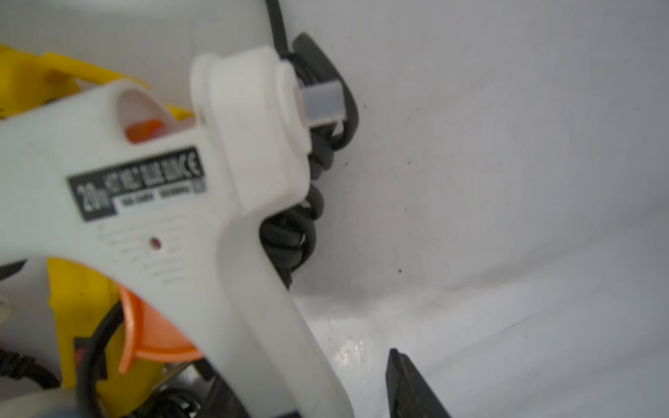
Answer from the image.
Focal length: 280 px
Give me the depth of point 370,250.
11.1 cm
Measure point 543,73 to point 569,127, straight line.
2.1 cm
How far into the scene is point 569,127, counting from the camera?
10.5 cm
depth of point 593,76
10.2 cm
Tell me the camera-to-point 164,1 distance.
9.2 cm
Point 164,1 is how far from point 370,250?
10.9 cm
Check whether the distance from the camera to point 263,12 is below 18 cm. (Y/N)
Y
